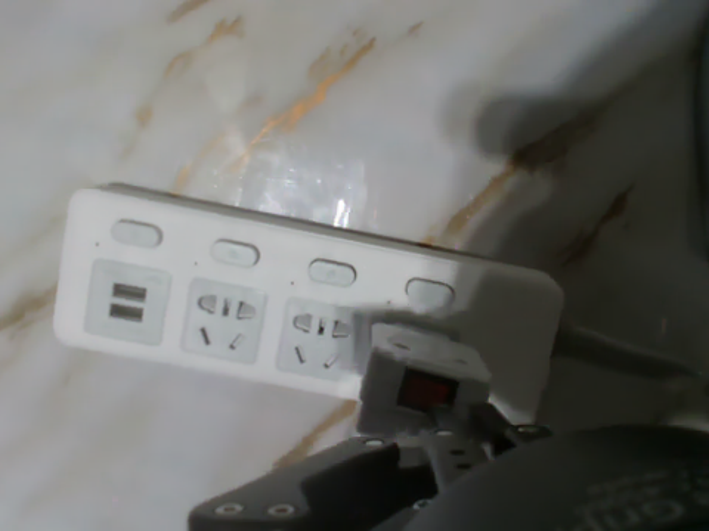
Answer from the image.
Question: Estimate how far from the lens the spot at pixel (x=293, y=303) is.
Answer: 286 millimetres

Question: What's the distance to the spot at pixel (x=387, y=400) from the camera position?
Answer: 216 millimetres

Question: Work out how far the spot at pixel (x=615, y=183) is from the camera's viewpoint.
Answer: 309 millimetres

